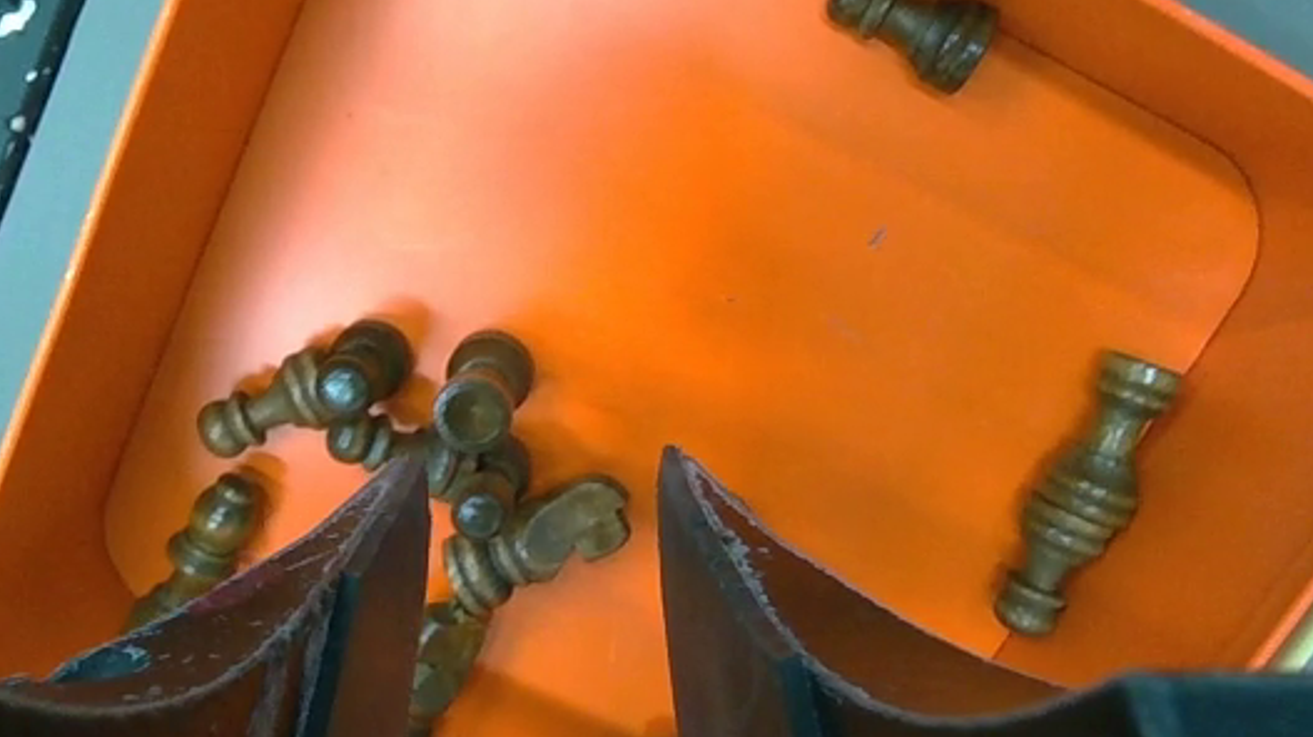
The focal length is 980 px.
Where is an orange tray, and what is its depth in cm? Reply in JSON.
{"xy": [499, 63], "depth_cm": 18.2}
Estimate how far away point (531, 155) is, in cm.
18.5
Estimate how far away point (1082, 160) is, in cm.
18.1
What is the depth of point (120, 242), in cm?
14.8
